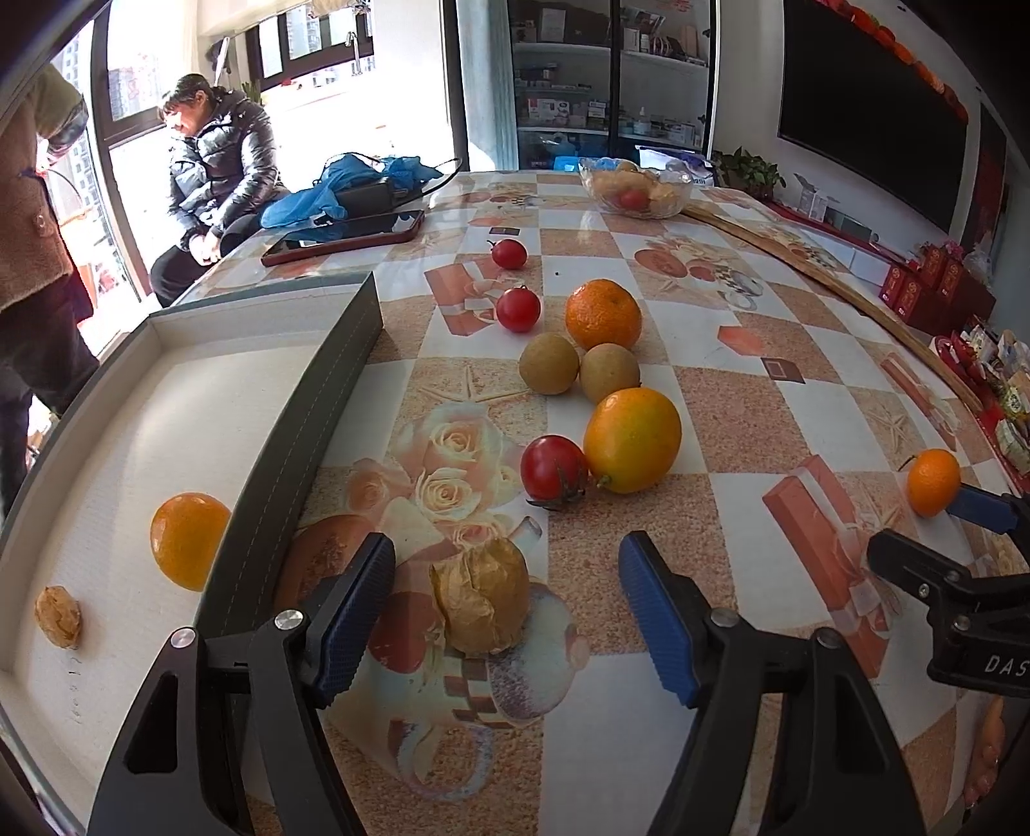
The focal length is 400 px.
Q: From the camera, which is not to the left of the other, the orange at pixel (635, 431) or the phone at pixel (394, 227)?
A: the orange
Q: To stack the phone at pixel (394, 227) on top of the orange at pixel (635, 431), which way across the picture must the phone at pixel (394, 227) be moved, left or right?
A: right
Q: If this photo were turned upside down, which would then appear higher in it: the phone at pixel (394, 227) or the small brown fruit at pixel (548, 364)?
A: the small brown fruit
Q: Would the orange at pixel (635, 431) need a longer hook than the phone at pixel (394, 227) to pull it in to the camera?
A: no
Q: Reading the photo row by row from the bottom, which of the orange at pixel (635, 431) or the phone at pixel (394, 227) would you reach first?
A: the orange
